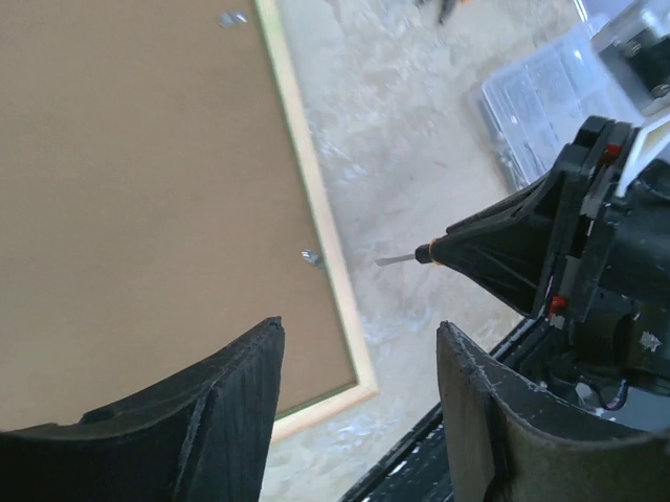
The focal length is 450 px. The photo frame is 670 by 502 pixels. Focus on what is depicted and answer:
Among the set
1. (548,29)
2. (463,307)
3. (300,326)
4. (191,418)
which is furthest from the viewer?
(548,29)

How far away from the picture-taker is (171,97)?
341mm

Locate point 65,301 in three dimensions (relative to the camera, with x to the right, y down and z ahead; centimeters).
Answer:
(-17.5, 3.3, 31.3)

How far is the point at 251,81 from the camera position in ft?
1.193

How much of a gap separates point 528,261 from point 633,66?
4.51 inches

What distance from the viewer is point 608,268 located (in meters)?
0.208

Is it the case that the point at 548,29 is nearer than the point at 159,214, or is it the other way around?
the point at 159,214

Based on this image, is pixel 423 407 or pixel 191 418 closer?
pixel 191 418

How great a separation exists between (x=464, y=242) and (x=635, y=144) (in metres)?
0.113

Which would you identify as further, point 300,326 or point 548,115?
point 548,115

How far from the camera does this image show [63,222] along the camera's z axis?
31.5 centimetres

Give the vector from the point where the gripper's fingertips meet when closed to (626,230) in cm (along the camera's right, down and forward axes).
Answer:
(12.9, -3.5, 5.0)

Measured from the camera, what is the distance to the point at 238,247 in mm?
353

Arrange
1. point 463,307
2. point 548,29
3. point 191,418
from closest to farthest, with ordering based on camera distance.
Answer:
point 191,418 < point 463,307 < point 548,29

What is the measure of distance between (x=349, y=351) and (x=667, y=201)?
0.263 m

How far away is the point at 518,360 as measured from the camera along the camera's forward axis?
459mm

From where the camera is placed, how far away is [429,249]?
0.302 metres

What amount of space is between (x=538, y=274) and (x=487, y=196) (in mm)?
223

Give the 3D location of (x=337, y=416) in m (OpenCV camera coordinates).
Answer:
(0.003, 0.142, 0.386)

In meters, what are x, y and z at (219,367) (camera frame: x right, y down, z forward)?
(-0.025, 0.026, 0.102)

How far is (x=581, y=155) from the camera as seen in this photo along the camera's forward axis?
7.77 inches

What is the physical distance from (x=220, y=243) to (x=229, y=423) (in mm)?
264

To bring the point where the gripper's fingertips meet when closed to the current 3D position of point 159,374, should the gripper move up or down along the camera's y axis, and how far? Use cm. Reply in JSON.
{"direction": "down", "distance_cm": 6.2}

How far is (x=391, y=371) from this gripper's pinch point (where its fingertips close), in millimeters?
275

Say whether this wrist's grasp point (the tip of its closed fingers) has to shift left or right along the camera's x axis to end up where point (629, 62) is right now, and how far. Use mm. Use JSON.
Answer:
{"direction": "right", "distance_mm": 106}

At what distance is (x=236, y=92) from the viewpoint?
1.176ft

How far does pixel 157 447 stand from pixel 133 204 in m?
0.294
